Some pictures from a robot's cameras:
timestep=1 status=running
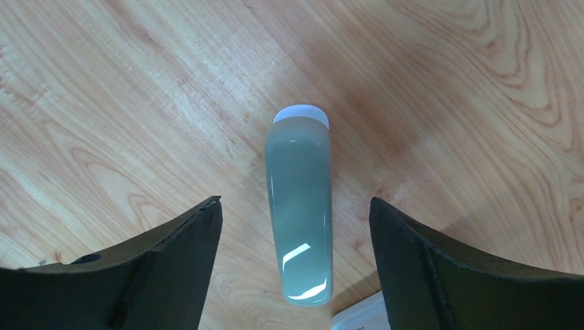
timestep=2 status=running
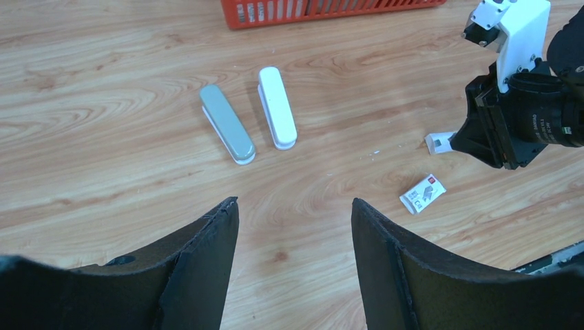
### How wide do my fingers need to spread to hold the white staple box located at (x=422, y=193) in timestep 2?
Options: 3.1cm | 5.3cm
3.1cm

